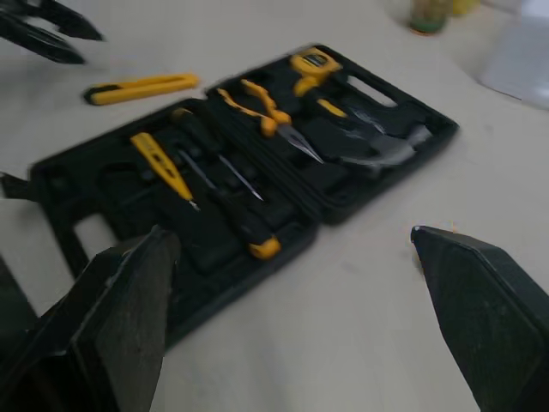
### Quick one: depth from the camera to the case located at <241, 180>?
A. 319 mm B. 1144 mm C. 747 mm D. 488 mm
A

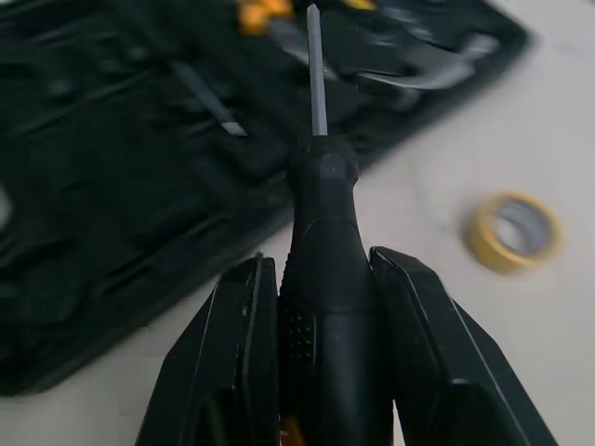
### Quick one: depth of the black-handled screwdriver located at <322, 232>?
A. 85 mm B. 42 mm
A

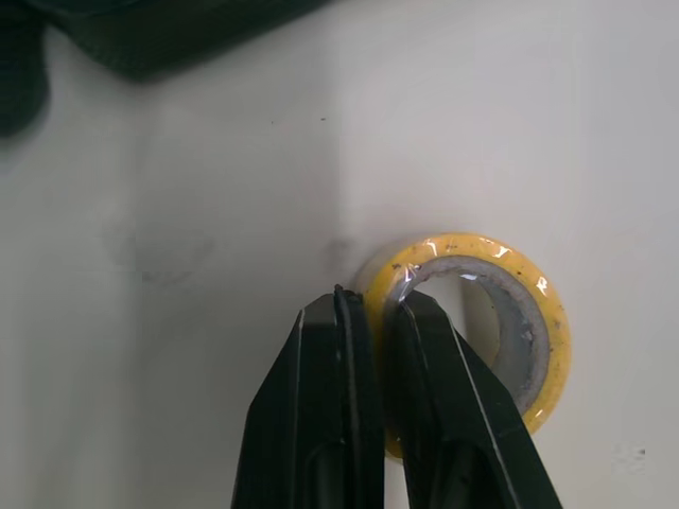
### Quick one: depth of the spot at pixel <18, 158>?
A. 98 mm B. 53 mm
A

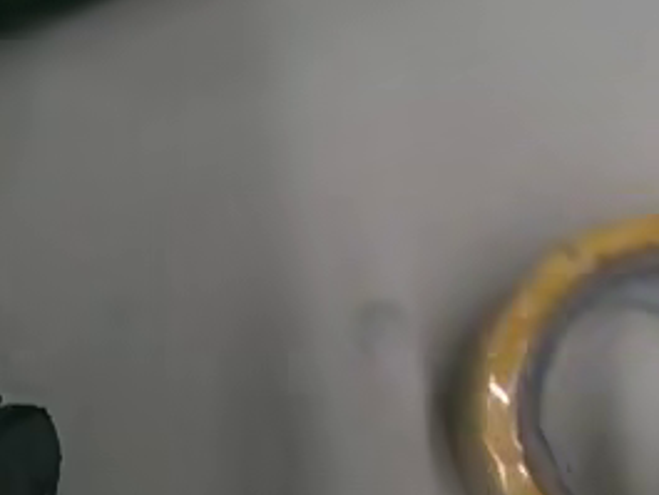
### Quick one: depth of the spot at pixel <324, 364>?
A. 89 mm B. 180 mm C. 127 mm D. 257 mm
C

